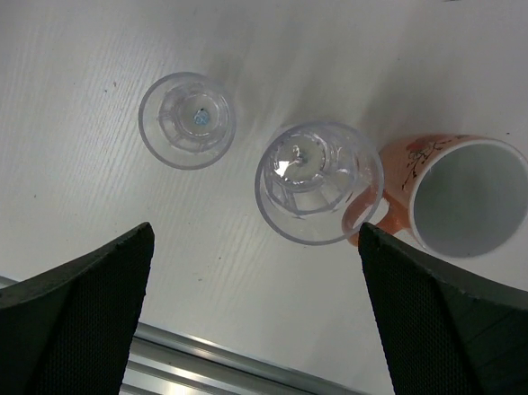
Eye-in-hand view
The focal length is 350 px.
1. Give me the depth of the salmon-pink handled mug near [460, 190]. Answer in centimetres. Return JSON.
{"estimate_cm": 27.8}
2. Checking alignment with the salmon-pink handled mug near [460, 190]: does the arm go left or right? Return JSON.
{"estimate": "right"}
